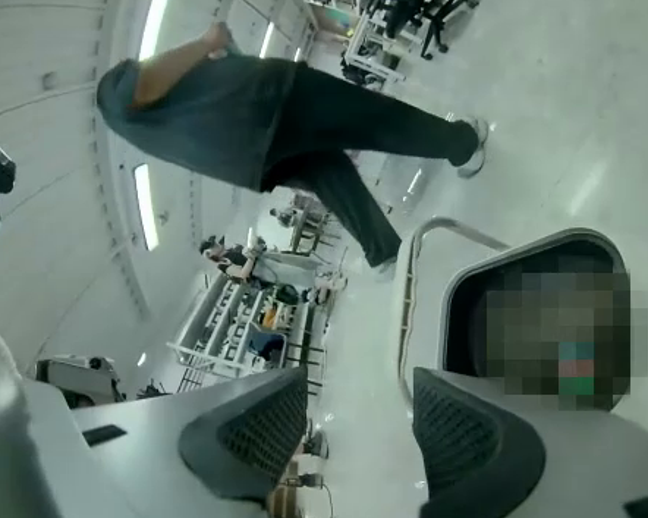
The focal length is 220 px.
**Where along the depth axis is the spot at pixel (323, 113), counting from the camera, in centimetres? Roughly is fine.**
~48 centimetres

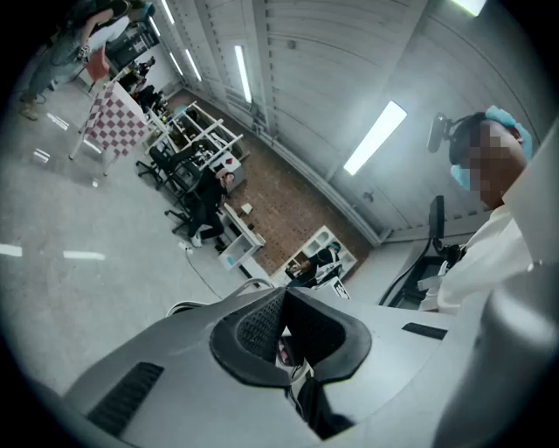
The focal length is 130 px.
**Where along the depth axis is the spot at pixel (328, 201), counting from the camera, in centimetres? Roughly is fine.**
~236 centimetres

